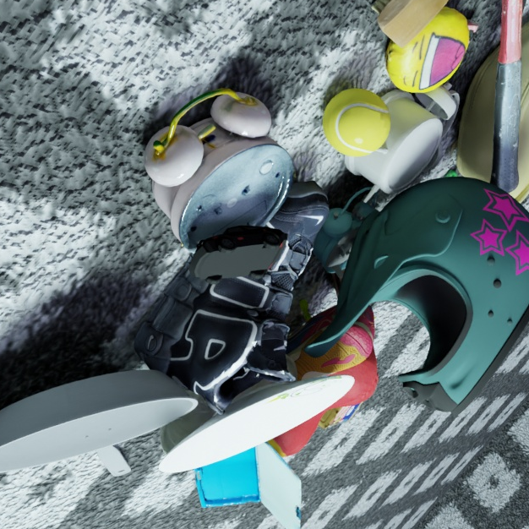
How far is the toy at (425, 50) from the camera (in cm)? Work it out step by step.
Endpoints: (390, 80), (476, 26)
Physical size ≈ 10.0 cm
Apparent size = √((476 - 390)² + (80 - 26)²) = 102 px
Focal length ≈ 780 px
Depth = focal length × physical size / apparent size = 780 × 10.0 / 102 = 76.5 cm
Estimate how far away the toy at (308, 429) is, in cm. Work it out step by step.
Endpoints: (273, 445), (377, 364)
Physical size ≈ 18.8 cm
Apparent size = √((377 - 273)² + (445 - 364)²) = 132 px
Depth = focal length × physical size / apparent size = 780 × 18.8 / 132 = 111.1 cm
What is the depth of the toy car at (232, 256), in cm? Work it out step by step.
Endpoints: (191, 257), (287, 248)
Physical size ≈ 8.1 cm
Apparent size = √((287 - 191)² + (257 - 248)²) = 96 px
Depth = focal length × physical size / apparent size = 780 × 8.1 / 96 = 65.8 cm
